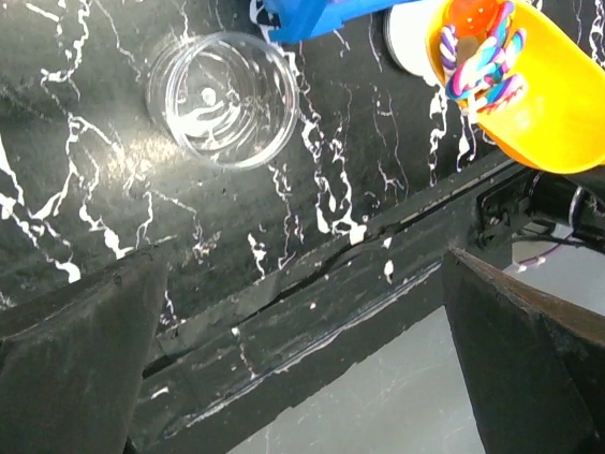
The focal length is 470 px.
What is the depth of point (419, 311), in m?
0.514
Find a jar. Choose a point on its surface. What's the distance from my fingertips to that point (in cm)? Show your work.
Where the fingertips would meet: pixel (301, 256), depth ≈ 14.9 cm
Jar: pixel (221, 100), depth ≈ 33.6 cm
Ahead = object depth − fingertip depth = 33.6 − 14.9 = 18.7 cm
Right of the fingertips ≈ -6.1 cm
Down from the fingertips ≈ -9.0 cm
Straight-line distance = √(ahead² + right² + down²) = √(18.7² + (-6.1)² + (-9.0)²) = 21.6 cm
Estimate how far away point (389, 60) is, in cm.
40.3
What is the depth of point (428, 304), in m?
0.518
